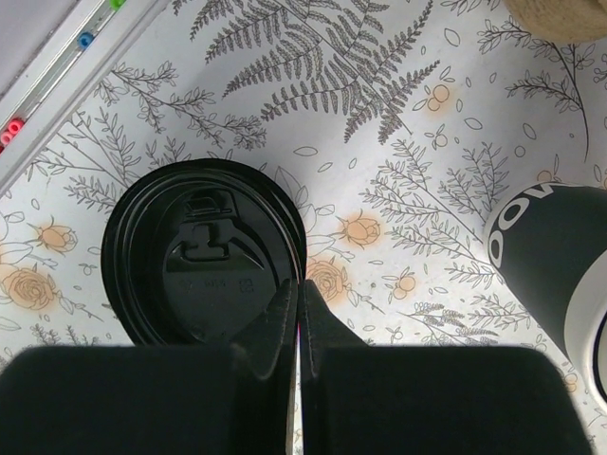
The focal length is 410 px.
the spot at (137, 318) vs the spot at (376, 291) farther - the spot at (376, 291)
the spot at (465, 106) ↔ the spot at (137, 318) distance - 7.5 in
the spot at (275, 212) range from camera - 6.8 in
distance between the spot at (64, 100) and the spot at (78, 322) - 5.4 in
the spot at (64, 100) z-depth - 9.9 in
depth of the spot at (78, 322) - 9.7 in
